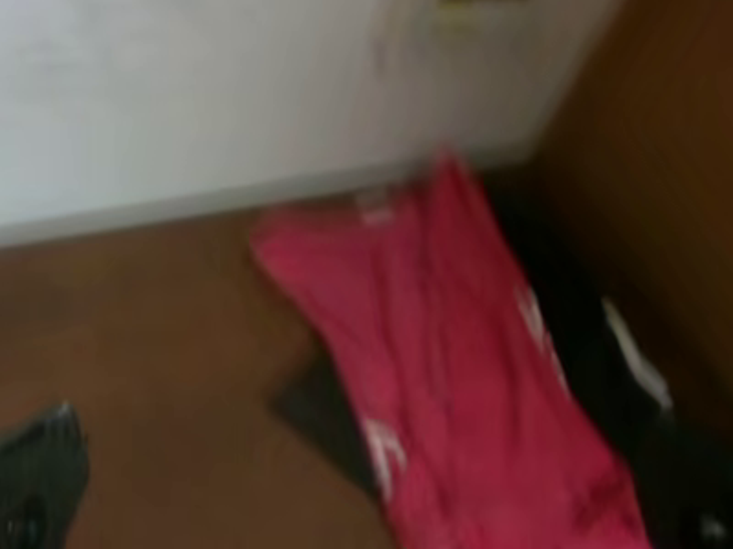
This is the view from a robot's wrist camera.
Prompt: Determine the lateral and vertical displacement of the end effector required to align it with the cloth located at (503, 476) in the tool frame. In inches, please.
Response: Shift 3.5 in right and 9.3 in down.

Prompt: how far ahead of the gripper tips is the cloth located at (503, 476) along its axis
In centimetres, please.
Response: 20.4 cm along the approach axis.

